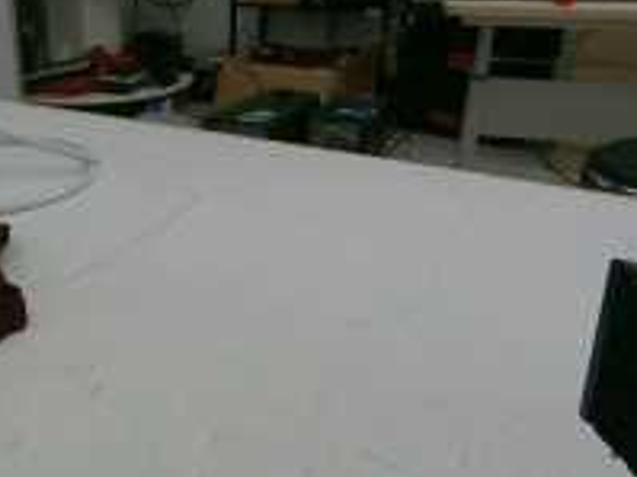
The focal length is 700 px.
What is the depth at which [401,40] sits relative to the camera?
9.132ft

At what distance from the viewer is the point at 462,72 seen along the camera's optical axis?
276.4 cm

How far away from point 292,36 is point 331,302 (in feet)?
9.636

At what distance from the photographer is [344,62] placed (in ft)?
8.197

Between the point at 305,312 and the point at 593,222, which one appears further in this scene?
the point at 593,222

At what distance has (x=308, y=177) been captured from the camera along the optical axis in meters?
0.413

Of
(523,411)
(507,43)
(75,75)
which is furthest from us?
(507,43)

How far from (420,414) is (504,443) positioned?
0.024 m

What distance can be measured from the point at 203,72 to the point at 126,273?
98.25 inches

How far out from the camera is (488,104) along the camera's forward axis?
1873 millimetres

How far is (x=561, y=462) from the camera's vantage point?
0.205 m

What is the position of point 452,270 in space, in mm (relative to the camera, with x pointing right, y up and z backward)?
(55, -14, -312)

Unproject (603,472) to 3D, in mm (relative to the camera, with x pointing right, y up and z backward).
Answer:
(75, -63, -203)

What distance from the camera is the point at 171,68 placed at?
2.617m

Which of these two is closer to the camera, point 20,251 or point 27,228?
point 20,251

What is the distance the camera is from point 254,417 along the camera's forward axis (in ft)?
0.680

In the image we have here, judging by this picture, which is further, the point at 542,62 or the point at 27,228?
the point at 542,62

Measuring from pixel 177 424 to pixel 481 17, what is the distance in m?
1.279

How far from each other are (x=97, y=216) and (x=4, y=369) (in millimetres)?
137

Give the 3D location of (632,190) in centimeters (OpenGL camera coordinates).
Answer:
(42.3, 6.5, -106.9)

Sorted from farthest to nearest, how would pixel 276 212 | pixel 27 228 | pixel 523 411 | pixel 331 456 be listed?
pixel 276 212 → pixel 27 228 → pixel 523 411 → pixel 331 456

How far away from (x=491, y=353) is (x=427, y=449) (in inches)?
2.36

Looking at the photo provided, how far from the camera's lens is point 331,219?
0.357m
